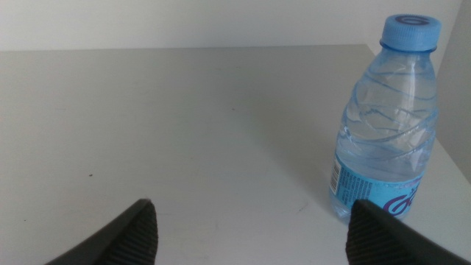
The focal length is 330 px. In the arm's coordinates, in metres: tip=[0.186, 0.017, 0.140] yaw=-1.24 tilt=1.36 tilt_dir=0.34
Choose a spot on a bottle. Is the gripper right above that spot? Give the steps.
Bottle: pixel (386, 132)
Where the gripper would land: below the picture
Error right in the picture ≈ 0.091 m
Error up in the picture ≈ 0.102 m
Picture right, in the arm's axes = (cos(yaw), sin(yaw)) = (cos(-1.24), sin(-1.24)) = (0.325, -0.946)
Picture up, in the arm's axes = (-sin(yaw), cos(yaw)) = (0.946, 0.325)
Move = error right × picture right + error up × picture up = 0.091 × (0.325, -0.946) + 0.102 × (0.946, 0.325) = (0.126, -0.053) m
Goal = tip + move = (0.186, 0.017) + (0.126, -0.053) = (0.312, -0.036) m
Length of the move = √(0.126² + (-0.053)²) = 0.137 m
Lined up (within 0.02 m)? 0.137 ≥ 0.02, so no
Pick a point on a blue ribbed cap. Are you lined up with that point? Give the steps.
Blue ribbed cap: pixel (411, 32)
Where the gripper would land: below the picture
Error right in the picture ≈ 0.094 m
Error up in the picture ≈ 0.110 m
Picture right, in the arm's axes = (cos(yaw), sin(yaw)) = (cos(-1.24), sin(-1.24)) = (0.325, -0.946)
Picture up, in the arm's axes = (-sin(yaw), cos(yaw)) = (0.946, 0.325)
Move = error right × picture right + error up × picture up = 0.094 × (0.325, -0.946) + 0.110 × (0.946, 0.325) = (0.135, -0.053) m
Goal = tip + move = (0.186, 0.017) + (0.135, -0.053) = (0.321, -0.036) m
Length of the move = √(0.135² + (-0.053)²) = 0.145 m
Lined up (within 0.02 m)? 0.145 ≥ 0.02, so no
